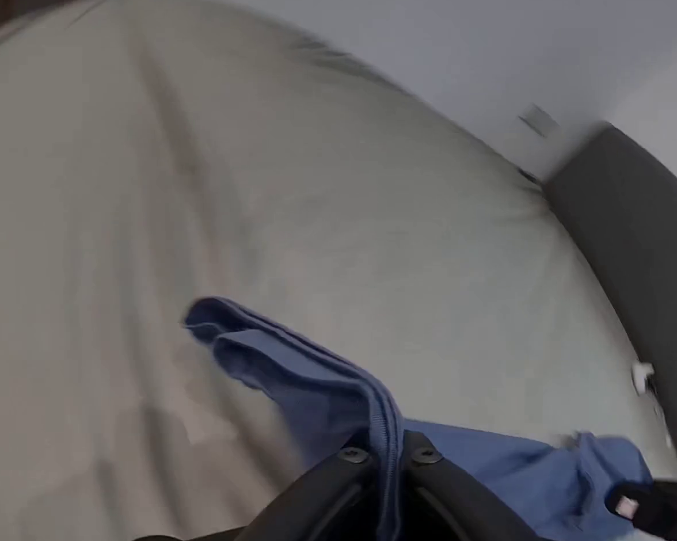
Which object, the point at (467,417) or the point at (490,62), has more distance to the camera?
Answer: the point at (490,62)
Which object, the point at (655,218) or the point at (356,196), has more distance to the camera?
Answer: the point at (655,218)
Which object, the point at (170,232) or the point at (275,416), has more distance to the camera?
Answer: the point at (170,232)
